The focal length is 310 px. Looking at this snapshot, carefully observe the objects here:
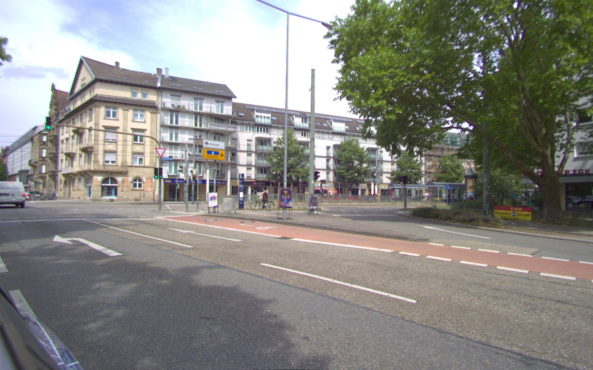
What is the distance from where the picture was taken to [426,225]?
15607 millimetres

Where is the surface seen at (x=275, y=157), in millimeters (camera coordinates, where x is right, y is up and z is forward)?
(-3134, 4847, 56986)

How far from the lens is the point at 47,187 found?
69665 millimetres

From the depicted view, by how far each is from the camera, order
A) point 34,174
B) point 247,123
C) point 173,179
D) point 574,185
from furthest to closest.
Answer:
point 34,174
point 247,123
point 173,179
point 574,185

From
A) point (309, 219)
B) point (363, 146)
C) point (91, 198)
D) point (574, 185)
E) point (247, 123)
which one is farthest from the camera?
point (363, 146)

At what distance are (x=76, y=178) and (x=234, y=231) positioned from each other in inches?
2142

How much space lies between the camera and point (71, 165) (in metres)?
56.8

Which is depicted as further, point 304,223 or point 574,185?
point 574,185

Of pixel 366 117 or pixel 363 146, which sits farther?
pixel 363 146

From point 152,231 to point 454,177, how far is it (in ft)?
255

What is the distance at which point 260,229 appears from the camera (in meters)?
12.8

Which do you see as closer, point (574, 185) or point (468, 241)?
point (468, 241)

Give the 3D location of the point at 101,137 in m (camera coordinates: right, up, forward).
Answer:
(-29.67, 6.98, 48.12)

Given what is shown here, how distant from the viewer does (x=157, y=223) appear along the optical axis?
15.1 meters

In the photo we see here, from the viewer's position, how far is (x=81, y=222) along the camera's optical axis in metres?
14.0

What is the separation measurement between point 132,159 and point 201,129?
1226 centimetres

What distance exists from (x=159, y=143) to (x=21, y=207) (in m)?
29.1

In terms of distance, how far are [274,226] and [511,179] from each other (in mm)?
31906

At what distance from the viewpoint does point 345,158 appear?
63.5 metres

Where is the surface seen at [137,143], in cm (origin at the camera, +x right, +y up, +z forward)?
(-2519, 641, 5021)

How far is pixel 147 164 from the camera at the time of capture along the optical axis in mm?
50525

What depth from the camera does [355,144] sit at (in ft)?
215

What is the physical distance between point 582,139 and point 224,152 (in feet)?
101
